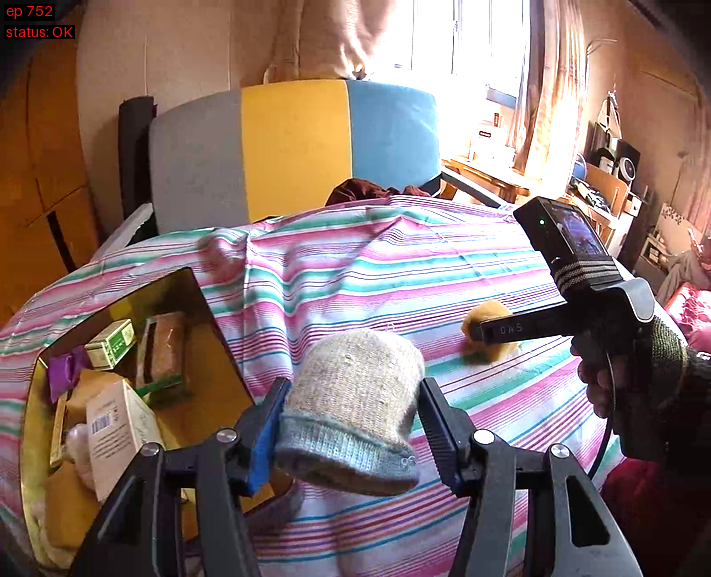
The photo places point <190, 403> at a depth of 0.208 metres.
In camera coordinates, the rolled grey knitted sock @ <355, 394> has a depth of 0.094 metres.
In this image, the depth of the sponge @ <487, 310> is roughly 0.272 metres.
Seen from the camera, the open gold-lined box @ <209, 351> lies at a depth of 0.253 metres.
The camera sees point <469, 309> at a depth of 0.321 metres.
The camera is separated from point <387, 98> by 0.780 metres.
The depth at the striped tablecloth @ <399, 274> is 0.366 metres.
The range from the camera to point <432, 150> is 0.905 metres.
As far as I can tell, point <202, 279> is 0.346 metres from the camera.
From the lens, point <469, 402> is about 0.220 metres away.
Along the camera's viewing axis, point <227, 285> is 0.332 metres out.
